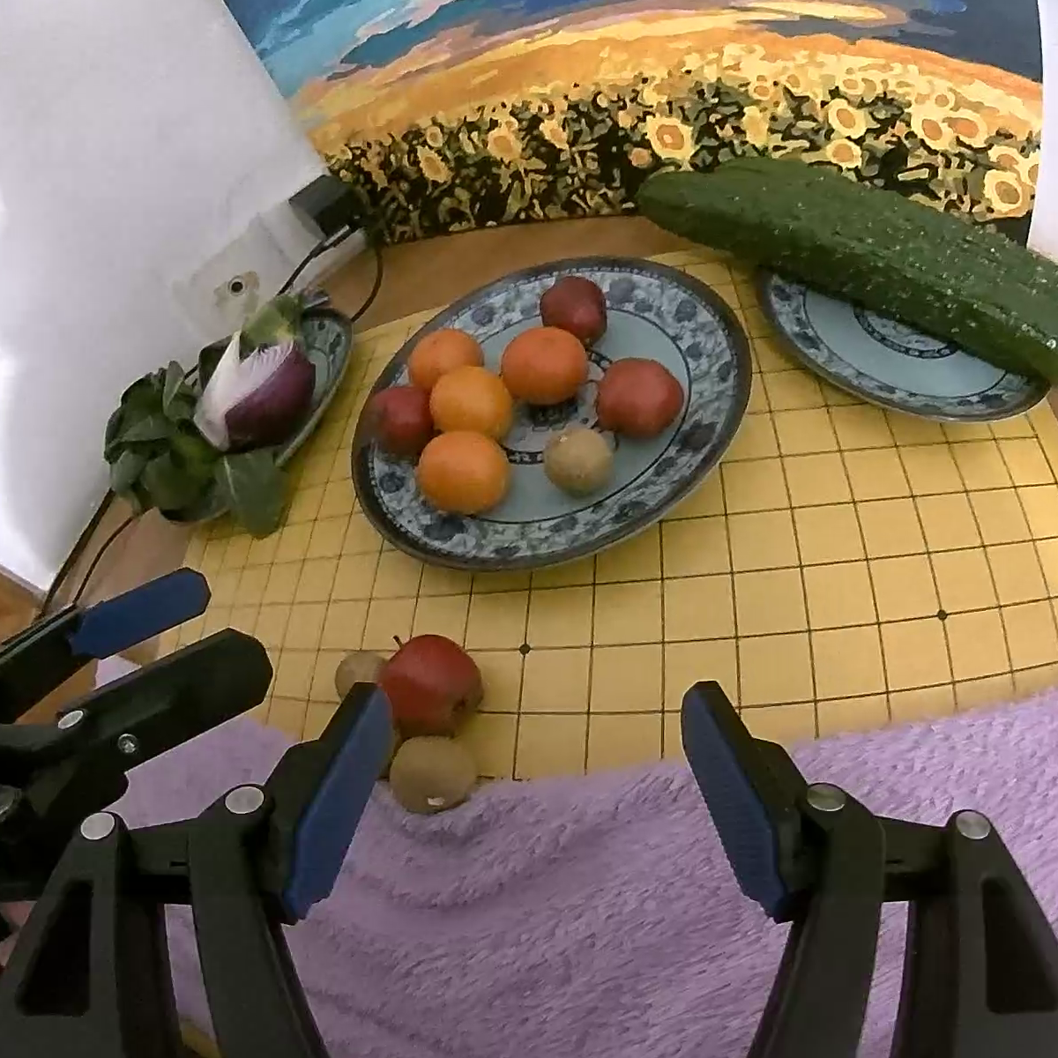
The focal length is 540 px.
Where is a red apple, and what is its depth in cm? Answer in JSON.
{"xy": [432, 683], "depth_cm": 15.7}
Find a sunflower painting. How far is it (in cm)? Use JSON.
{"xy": [472, 91], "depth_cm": 24.7}
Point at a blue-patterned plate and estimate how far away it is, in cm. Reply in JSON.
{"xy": [662, 313], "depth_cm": 22.6}
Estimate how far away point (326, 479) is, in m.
0.264
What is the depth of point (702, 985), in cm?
10.5
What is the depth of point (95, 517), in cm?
38.7
